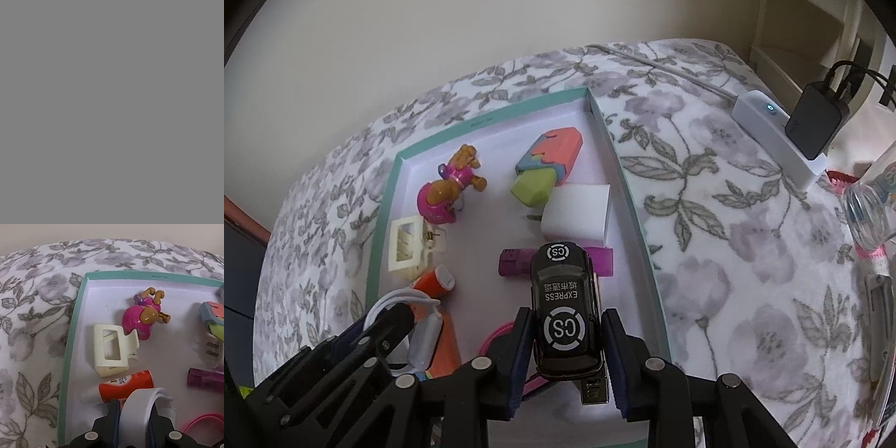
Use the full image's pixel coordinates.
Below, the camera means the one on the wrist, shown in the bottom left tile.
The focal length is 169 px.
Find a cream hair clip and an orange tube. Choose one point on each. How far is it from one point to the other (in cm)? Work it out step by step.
Cream hair clip: pixel (110, 350), depth ≈ 16.9 cm
Orange tube: pixel (125, 387), depth ≈ 15.5 cm
Offset across the image ≈ 3.8 cm
Depth offset = 16.9 - 15.5 = 1.4 cm
Straight-line distance = sqrt(offset across the image^2 + depth offset^2) = sqrt(3.8^2 + 1.4^2) = 4.0 cm
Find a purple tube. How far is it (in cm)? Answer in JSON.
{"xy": [206, 381], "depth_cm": 17.3}
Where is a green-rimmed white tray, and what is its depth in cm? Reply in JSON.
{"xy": [67, 364], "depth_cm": 16.6}
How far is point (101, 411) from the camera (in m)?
0.167
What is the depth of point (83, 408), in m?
0.167
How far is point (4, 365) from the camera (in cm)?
18.7
